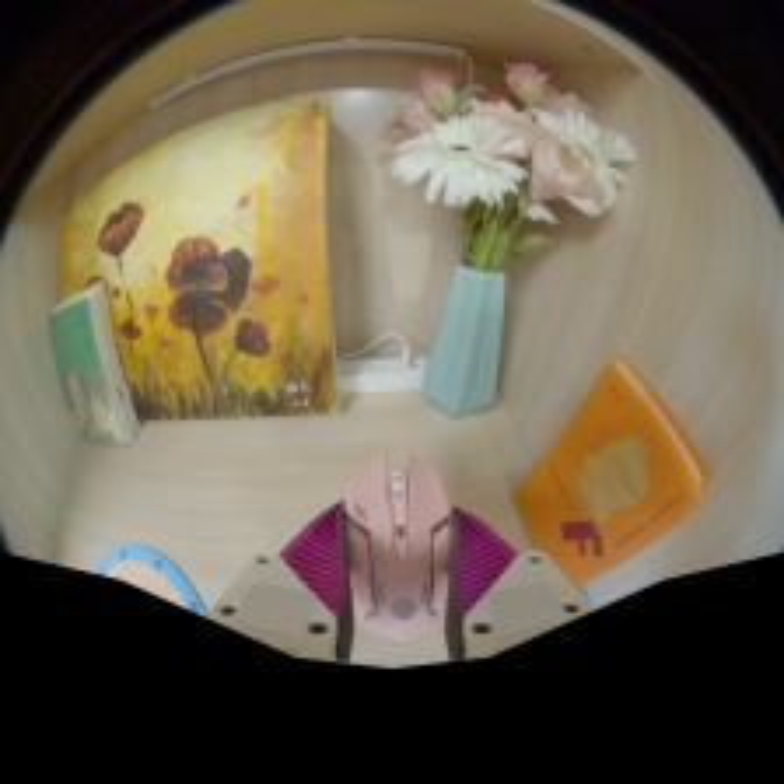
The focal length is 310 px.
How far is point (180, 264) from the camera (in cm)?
26.5
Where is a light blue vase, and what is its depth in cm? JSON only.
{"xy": [460, 372], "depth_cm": 33.1}
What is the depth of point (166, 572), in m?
0.209
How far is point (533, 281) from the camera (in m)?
0.322
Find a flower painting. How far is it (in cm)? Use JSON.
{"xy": [208, 246], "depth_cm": 26.3}
